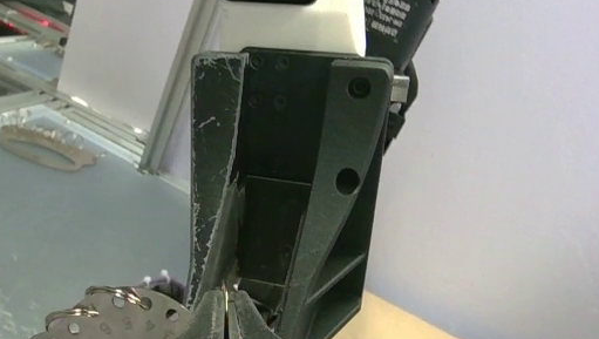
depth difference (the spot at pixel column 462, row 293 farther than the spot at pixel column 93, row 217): 15 cm
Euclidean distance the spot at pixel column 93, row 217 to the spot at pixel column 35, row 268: 13 cm
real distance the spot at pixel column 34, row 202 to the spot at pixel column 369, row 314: 48 cm
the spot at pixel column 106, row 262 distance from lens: 57 cm
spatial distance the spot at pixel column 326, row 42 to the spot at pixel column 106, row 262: 46 cm
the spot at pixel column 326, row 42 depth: 20 cm
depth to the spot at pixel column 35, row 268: 51 cm
